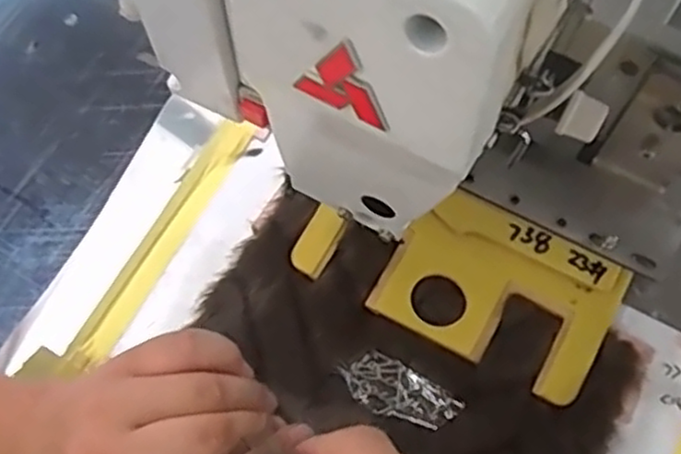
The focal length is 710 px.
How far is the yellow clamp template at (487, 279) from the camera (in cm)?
42.5
